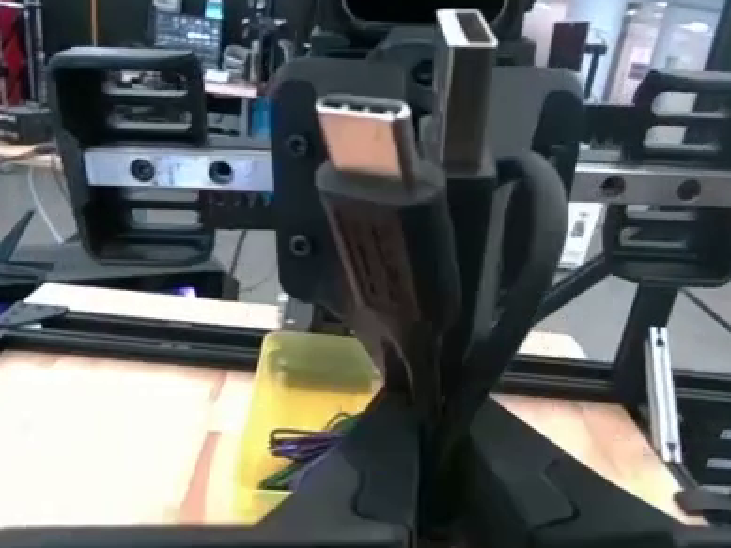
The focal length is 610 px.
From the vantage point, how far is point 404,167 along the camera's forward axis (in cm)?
7.7

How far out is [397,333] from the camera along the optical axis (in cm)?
8.9

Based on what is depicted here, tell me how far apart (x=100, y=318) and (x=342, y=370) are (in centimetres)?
30.8

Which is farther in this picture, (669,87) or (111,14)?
(111,14)

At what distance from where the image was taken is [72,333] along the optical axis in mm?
713

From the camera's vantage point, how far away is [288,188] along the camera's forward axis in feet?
0.473

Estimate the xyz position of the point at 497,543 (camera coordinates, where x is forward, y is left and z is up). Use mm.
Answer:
(69, -15, -32)

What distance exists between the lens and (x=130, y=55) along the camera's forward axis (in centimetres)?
14.9

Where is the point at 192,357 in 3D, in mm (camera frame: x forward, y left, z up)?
(703, 200, -97)

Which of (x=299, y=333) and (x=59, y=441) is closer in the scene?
(x=59, y=441)

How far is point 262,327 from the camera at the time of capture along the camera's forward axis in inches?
31.77

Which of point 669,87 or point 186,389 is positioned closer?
point 669,87

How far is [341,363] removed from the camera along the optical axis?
0.696 m

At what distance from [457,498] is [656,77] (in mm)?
120

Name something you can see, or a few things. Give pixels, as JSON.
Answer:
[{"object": "black USB cable", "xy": [410, 243]}, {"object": "doubled black cable", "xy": [418, 383]}]

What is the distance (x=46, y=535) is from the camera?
35mm

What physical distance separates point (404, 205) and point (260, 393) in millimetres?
572

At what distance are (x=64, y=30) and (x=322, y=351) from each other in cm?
521.6
